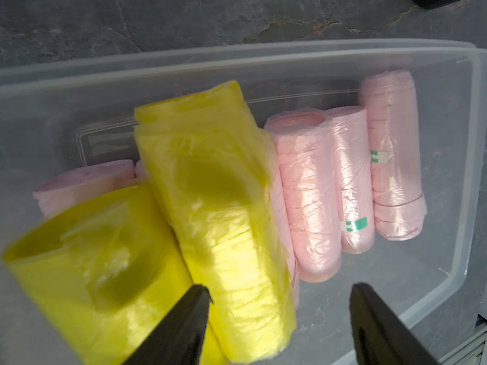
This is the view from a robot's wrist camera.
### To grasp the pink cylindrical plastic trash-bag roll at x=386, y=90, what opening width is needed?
About 4.0cm

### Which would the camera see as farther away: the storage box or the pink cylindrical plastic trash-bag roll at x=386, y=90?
The pink cylindrical plastic trash-bag roll

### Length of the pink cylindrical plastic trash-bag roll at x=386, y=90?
About 14.3cm

